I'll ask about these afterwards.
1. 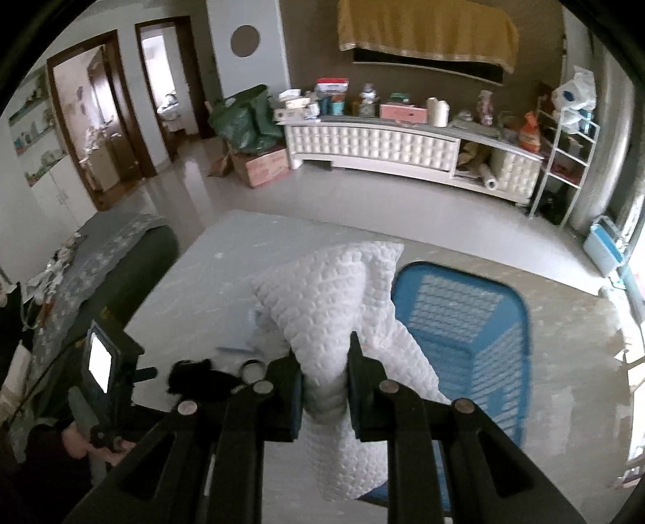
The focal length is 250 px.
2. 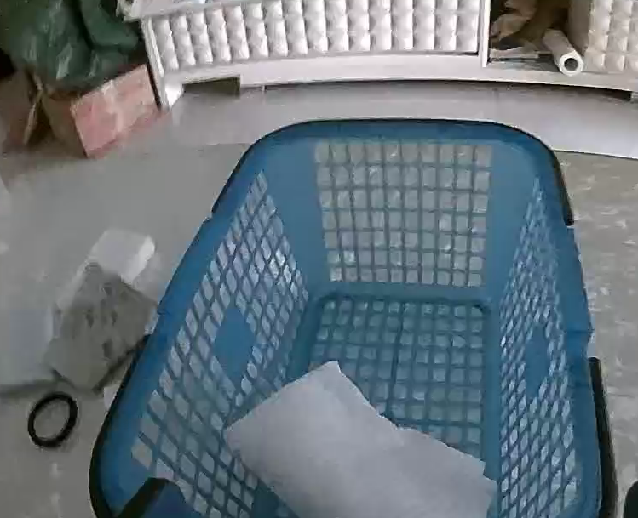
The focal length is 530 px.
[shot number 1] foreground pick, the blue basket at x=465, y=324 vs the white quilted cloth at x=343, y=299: the white quilted cloth
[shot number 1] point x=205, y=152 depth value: 243.8 centimeters
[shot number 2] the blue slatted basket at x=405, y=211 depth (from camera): 32.8 centimeters
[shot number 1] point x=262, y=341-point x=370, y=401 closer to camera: point x=370, y=401
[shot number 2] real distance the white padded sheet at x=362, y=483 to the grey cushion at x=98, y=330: 25.0 centimeters
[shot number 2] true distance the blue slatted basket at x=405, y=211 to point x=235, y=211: 11.8 centimeters
